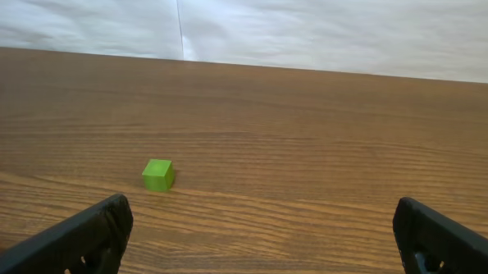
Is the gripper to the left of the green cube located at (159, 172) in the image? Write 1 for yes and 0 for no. 0
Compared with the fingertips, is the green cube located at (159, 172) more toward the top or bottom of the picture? Top
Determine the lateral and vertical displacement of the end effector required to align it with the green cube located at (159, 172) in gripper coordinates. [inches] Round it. 5 inches to the left, 5 inches down
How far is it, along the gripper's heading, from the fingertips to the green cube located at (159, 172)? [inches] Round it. Around 7 inches
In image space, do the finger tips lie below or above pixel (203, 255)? Above
